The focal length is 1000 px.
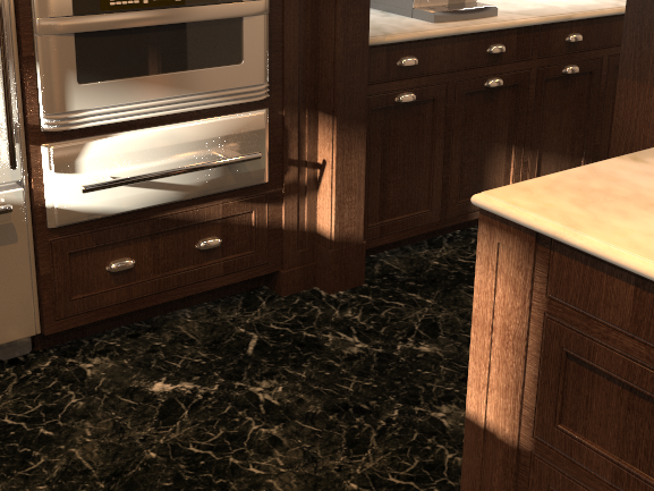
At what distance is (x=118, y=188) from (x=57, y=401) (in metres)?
0.65

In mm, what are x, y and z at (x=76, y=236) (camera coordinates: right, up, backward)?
(-758, 30, -3078)

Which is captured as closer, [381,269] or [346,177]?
[346,177]

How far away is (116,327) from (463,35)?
5.40ft

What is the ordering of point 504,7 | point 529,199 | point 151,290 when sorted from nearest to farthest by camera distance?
point 529,199 < point 151,290 < point 504,7

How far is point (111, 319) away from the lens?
11.0 feet

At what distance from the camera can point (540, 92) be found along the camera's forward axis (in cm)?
408

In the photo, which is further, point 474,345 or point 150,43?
point 150,43

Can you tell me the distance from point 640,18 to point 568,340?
86 centimetres

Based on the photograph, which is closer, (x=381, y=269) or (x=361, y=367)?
(x=361, y=367)

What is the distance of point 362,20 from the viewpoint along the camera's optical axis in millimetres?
3315

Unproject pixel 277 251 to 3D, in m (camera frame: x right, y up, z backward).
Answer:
(-0.17, -0.02, -3.56)

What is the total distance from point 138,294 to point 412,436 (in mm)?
1029

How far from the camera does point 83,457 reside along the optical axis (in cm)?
272

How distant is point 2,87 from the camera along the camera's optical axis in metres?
2.75

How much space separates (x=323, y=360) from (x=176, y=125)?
87 centimetres

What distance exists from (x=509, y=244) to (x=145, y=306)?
1.67 meters

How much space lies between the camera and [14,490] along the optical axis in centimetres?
259

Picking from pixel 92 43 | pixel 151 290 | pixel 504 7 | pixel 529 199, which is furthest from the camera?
pixel 504 7

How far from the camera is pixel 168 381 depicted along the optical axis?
3.07 m

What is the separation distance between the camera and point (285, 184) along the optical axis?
347 centimetres

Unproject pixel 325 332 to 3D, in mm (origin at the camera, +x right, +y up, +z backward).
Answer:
(-2, -288, -3371)

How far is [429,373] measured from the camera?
3.13 m
